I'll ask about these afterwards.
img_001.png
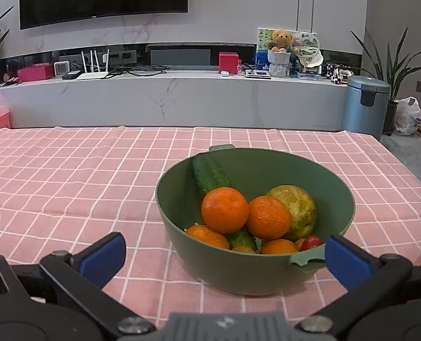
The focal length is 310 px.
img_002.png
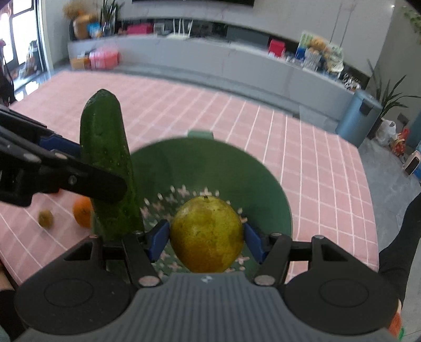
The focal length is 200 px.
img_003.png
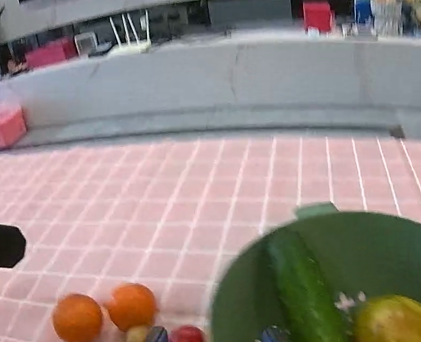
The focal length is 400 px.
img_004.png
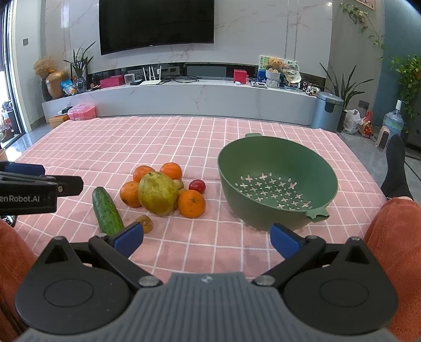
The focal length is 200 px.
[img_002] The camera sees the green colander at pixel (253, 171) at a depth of 0.23 m.
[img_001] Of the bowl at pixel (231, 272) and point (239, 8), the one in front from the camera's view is the bowl at pixel (231, 272).
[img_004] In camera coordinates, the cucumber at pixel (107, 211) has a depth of 0.27 m.
